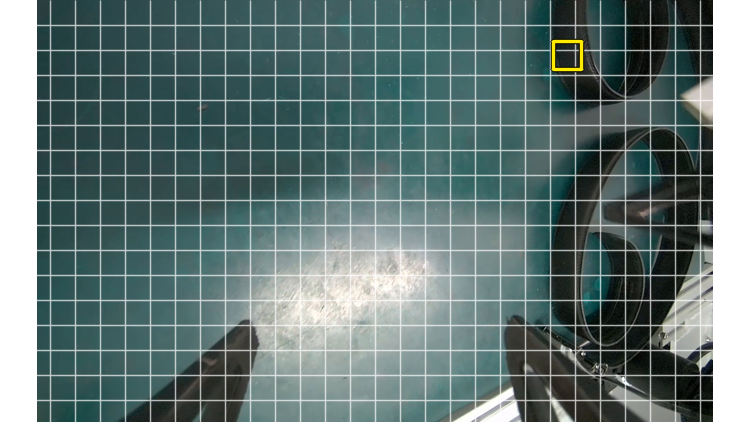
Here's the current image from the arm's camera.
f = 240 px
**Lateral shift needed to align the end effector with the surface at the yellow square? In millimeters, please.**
right by 218

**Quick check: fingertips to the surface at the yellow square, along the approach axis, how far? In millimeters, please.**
244

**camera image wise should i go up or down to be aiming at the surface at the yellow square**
up

